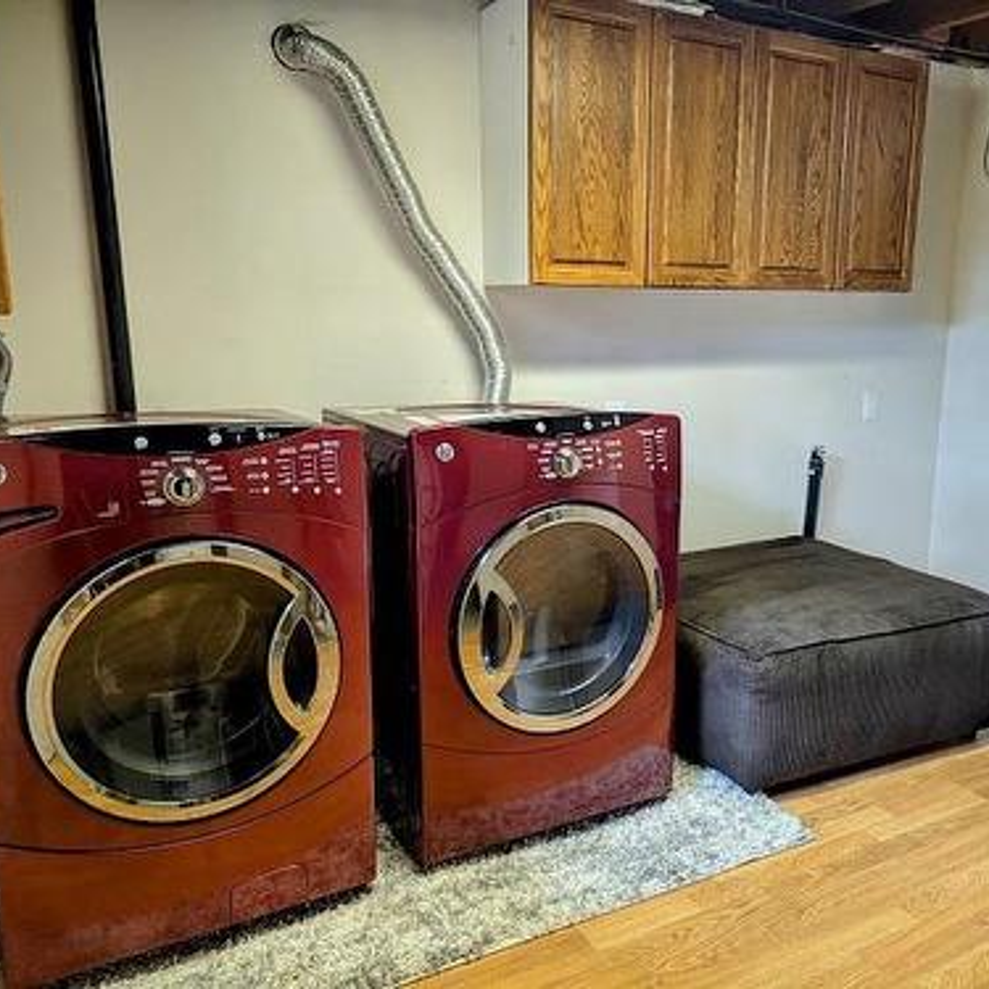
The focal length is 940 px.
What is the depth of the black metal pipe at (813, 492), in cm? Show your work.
Opposite edges: (818, 446), (809, 539)
Real size ≈ 37.1 cm
Size in the image = √((818 - 809)² + (539 - 446)²) = 93 px
Distance from the camera = focal length × real size / size in the image = 940 × 37.1 / 93 = 375.0 cm
